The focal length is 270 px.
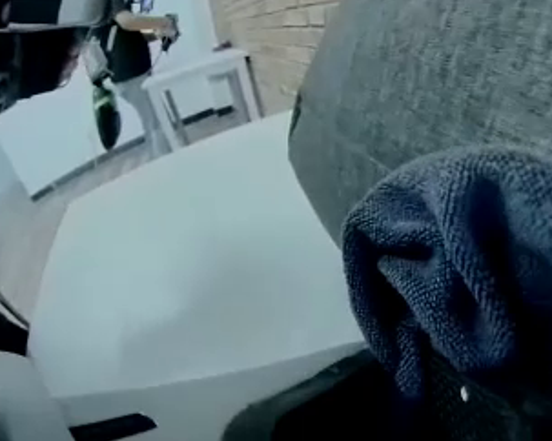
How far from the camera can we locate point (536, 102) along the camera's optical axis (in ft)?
0.131

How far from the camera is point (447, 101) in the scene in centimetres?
6.5

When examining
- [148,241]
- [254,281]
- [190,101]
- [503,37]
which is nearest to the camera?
[503,37]

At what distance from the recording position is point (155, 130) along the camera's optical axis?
1920 mm

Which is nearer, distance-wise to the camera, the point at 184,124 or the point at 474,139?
the point at 474,139

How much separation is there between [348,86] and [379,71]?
0.075ft

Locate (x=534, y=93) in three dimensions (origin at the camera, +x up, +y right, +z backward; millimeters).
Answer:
(31, 56, -40)

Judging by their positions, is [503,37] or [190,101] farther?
[190,101]

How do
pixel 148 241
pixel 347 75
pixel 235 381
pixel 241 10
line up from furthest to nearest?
pixel 241 10, pixel 148 241, pixel 235 381, pixel 347 75

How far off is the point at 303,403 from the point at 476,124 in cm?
8.9

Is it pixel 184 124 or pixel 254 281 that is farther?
pixel 184 124

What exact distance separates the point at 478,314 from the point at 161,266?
0.849 ft

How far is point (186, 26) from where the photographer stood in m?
2.769

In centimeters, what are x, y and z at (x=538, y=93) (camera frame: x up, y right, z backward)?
(3.0, 5.6, -3.9)

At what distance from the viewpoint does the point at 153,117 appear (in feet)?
6.153

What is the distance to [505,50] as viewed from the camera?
0.046 metres

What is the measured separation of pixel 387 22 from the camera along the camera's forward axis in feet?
0.294

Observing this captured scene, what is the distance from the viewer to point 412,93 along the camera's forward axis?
0.257ft

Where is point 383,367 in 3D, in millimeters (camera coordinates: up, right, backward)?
(-54, 34, -88)

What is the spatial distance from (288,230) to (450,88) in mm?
194

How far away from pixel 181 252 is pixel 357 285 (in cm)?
21.1

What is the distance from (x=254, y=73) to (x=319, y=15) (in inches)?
40.61

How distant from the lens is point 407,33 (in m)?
0.085
